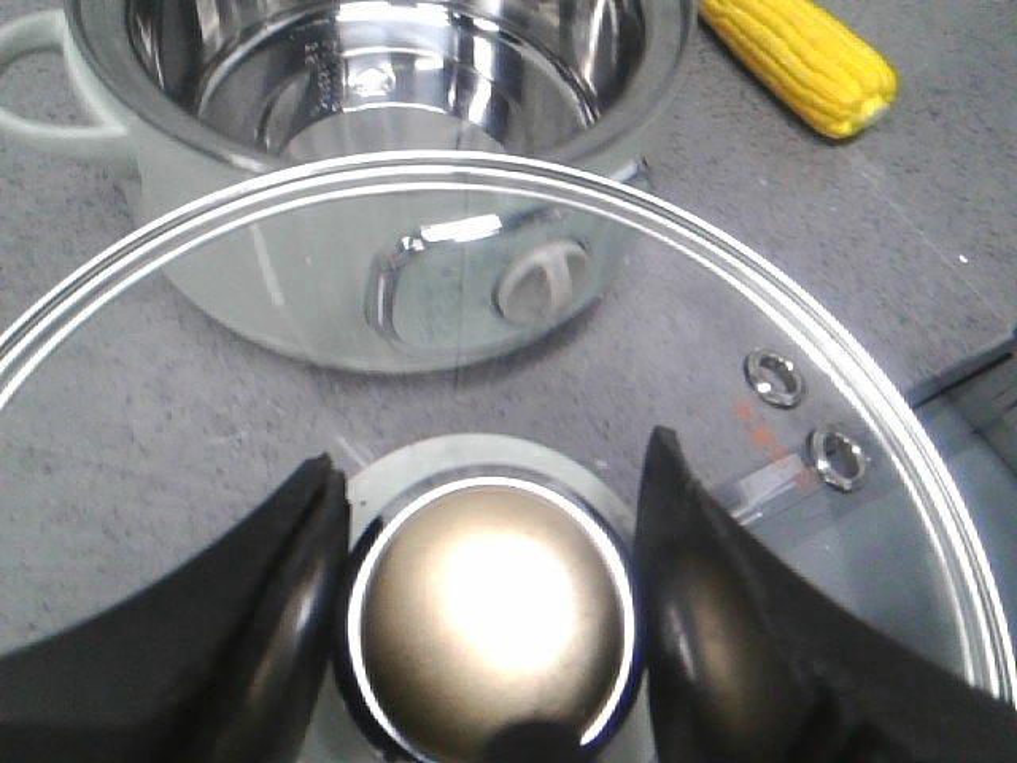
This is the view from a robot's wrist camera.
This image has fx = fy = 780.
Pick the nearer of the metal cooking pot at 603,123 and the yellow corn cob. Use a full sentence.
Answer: Of the two, the metal cooking pot at 603,123 and the yellow corn cob, the one nearest the camera is the metal cooking pot.
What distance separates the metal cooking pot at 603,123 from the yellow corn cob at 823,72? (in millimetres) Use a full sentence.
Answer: Measured point to point, the metal cooking pot at 603,123 and the yellow corn cob at 823,72 are 247 mm apart.
